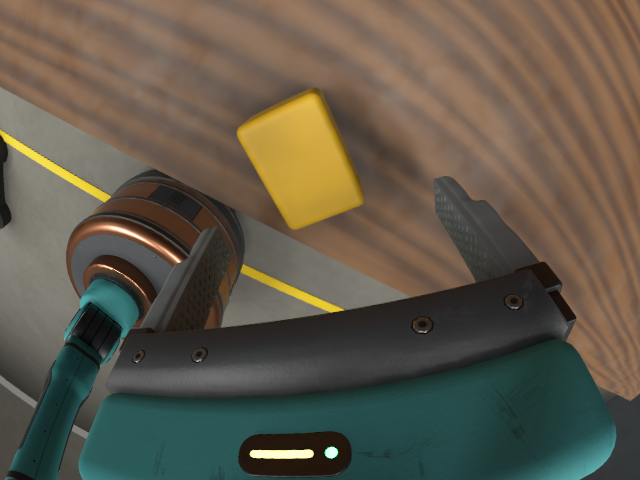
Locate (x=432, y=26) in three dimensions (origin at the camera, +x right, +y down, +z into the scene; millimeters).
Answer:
(58, -109, 122)

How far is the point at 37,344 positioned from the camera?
6.499 feet

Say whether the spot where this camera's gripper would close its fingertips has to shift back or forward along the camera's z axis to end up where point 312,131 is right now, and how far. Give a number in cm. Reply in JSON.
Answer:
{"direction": "back", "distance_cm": 2.5}

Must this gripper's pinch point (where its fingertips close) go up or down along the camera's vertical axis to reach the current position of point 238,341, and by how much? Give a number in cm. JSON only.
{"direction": "down", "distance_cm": 3.4}

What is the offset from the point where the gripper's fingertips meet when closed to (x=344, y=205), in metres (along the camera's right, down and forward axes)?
(0.009, -0.006, -0.005)

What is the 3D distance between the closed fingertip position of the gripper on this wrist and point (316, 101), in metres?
0.058

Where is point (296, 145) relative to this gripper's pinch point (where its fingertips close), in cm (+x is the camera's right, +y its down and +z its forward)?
(-1.3, -3.1, -2.2)

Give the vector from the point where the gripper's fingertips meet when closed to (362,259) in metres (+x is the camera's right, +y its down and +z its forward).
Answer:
(0.026, 0.024, 0.052)

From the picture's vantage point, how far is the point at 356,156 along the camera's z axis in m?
0.165

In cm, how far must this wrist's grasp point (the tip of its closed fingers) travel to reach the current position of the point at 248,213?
5.9

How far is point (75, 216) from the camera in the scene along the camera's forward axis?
3.844 feet

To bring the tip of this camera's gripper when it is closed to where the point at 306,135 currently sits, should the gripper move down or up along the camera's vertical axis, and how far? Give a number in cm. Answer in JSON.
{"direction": "up", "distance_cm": 3.5}

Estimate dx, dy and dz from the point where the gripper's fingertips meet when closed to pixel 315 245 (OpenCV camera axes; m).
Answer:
(-0.006, 0.014, 0.047)

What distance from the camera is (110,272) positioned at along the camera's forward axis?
705 mm

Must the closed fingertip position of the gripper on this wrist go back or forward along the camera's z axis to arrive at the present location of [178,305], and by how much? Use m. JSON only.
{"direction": "back", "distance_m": 0.046}

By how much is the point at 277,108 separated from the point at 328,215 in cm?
5.7

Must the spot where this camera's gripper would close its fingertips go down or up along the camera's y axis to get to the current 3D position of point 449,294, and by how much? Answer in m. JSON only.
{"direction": "down", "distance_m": 0.023}

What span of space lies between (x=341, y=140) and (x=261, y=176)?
0.041 metres

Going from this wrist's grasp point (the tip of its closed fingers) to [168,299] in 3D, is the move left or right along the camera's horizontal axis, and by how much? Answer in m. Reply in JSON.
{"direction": "left", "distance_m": 0.062}

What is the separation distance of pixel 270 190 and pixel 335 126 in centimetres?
4.3
